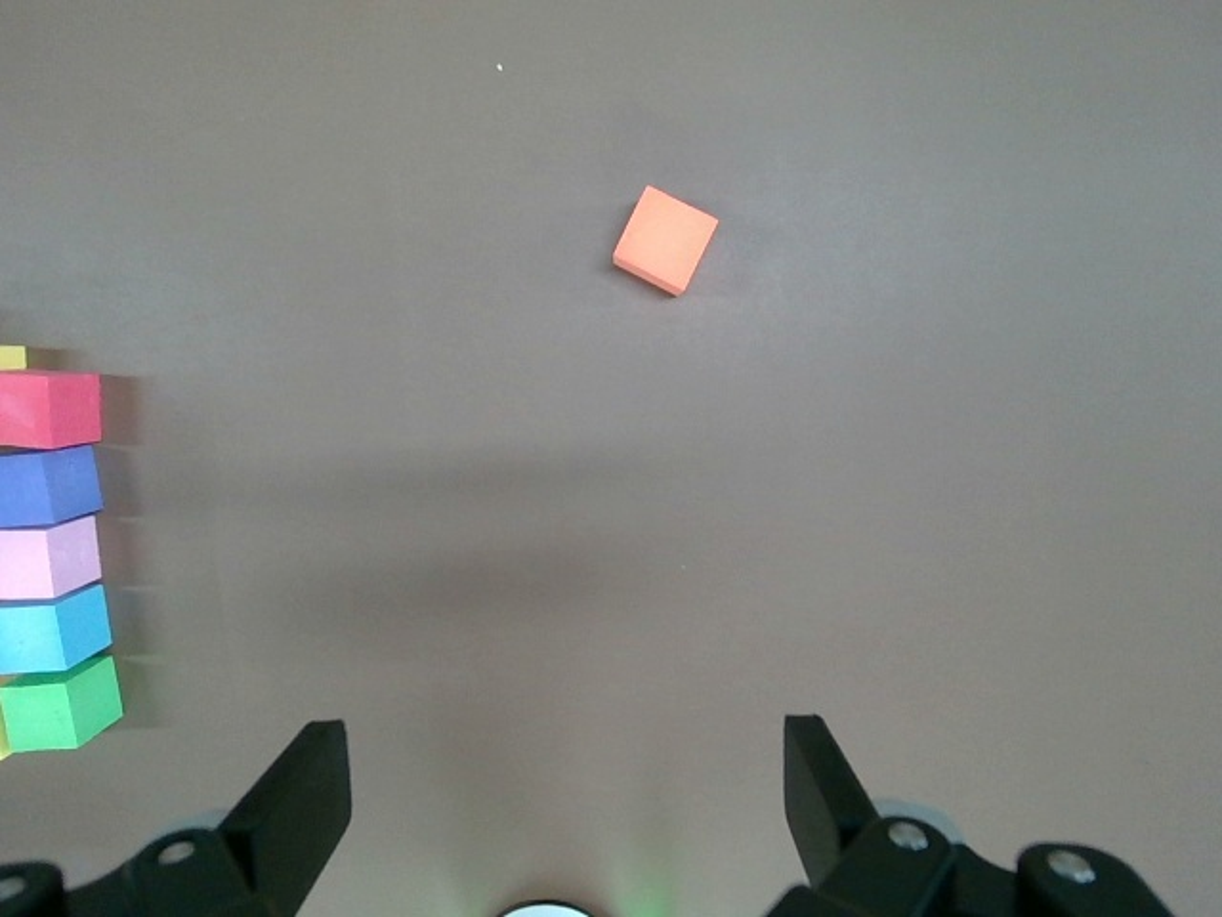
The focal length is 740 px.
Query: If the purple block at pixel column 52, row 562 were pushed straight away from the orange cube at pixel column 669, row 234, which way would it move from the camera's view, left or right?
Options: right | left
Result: left
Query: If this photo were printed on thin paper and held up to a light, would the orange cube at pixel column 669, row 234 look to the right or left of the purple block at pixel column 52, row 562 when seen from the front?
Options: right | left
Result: right
